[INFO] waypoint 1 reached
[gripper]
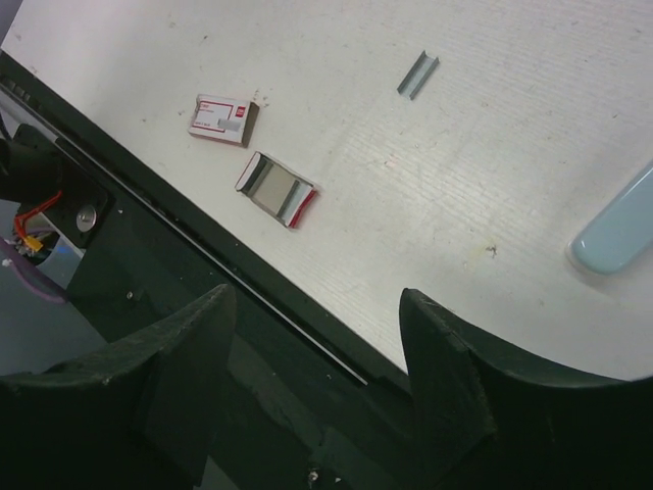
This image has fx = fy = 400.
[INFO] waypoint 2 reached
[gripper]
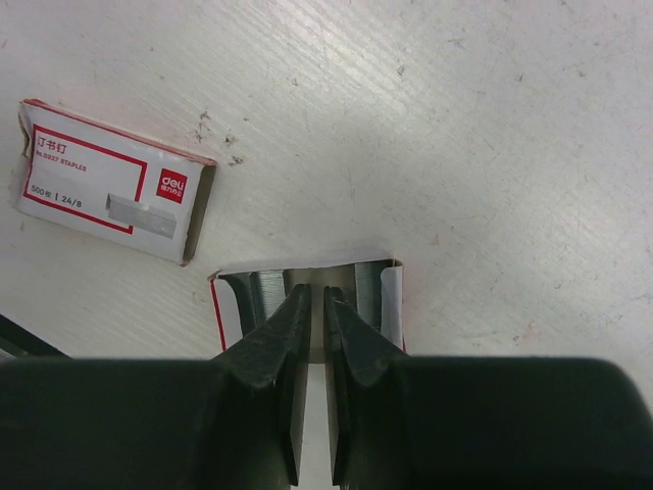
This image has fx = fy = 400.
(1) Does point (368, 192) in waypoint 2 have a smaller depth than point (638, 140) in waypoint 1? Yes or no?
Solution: yes
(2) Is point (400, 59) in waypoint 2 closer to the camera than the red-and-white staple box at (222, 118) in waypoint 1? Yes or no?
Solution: yes
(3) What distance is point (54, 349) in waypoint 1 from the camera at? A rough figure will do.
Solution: 44 cm
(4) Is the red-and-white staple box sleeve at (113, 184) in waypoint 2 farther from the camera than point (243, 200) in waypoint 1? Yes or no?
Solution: no
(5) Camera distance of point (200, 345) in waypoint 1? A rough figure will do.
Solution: 11 cm
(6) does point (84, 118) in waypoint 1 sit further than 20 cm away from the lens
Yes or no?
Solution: yes
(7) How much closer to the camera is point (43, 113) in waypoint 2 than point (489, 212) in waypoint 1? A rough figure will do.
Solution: 14 cm
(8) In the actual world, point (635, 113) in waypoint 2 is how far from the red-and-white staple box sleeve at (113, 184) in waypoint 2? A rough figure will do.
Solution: 18 cm
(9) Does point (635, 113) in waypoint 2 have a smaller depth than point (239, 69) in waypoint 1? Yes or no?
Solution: yes
